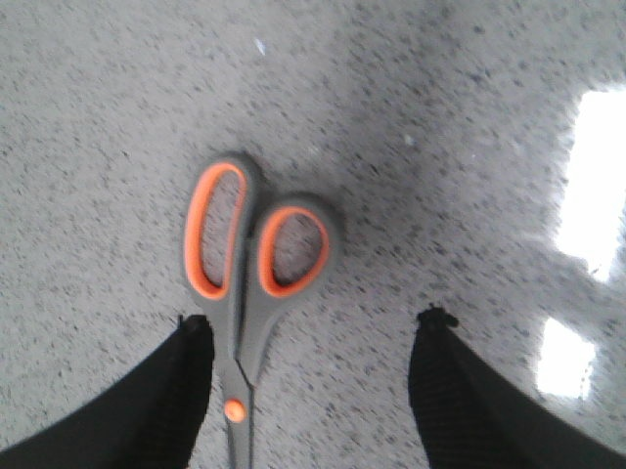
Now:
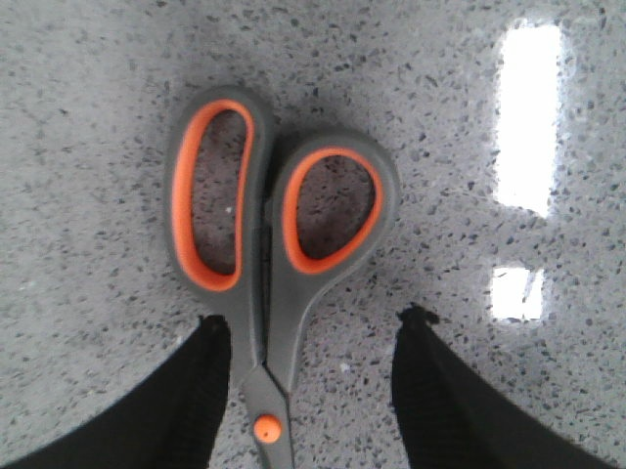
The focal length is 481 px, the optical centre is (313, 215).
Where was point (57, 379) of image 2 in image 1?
[94, 347]
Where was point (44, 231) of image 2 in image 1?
[101, 236]
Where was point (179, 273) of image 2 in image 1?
[186, 281]
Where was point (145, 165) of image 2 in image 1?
[174, 199]
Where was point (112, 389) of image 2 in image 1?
[131, 361]
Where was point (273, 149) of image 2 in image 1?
[261, 201]
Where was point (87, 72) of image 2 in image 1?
[144, 130]
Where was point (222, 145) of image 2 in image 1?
[228, 193]
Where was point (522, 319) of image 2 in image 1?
hidden
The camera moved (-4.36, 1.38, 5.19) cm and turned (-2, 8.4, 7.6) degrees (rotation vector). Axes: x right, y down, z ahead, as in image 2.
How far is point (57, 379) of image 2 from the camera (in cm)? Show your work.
Match in image 1: (94, 347)
Lens distortion: small
With the camera's turn undone = (94, 347) rotated by (2, -8.4, -7.6) degrees = (26, 373)
Shift in x = 26 - 57 = -31 px
Pixels from centre = 26 - 313 = -287 px
Depth = (focal length × move right - pixels from centre × move ahead) / shift = (481 × (-4.36) - (-287) × 5.19) / (-31) = (-2097.16 - (-1489.53)) / (-31) = -607.63 / (-31) = 19.6 cm
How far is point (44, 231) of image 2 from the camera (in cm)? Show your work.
Match in image 1: (101, 236)
Lens distortion: small
With the camera's turn undone = (101, 236) rotated by (2, -8.4, -7.6) degrees = (15, 255)
Shift in x = 15 - 44 = -29 px
Pixels from centre = 15 - 313 = -298 px
Depth = (focal length × move right - pixels from centre × move ahead) / shift = (481 × (-4.36) - (-298) × 5.19) / (-29) = (-2097.16 - (-1546.62)) / (-29) = -550.54 / (-29) = 19.0 cm
